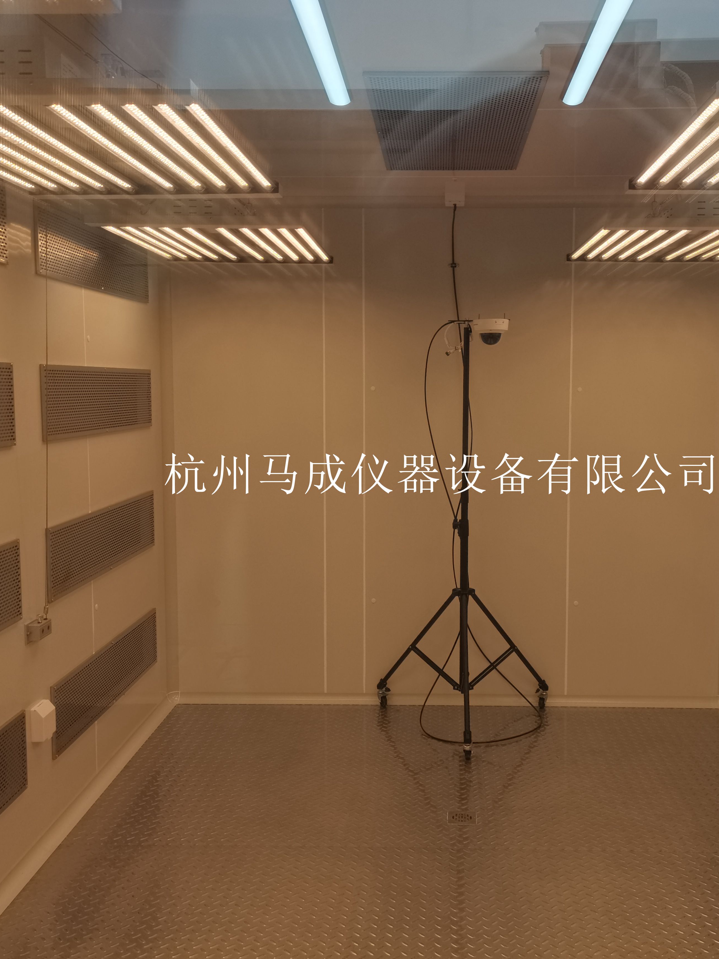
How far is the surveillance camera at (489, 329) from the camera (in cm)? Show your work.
Endpoints: (470, 327), (508, 327)
Actual span ≈ 16.4 cm
Span in pixels = 508 − 470 = 38 px
Focal length ≈ 960 px
Depth = focal length × actual span / span in pixels = 960 × 16.4 / 38 = 414.3 cm
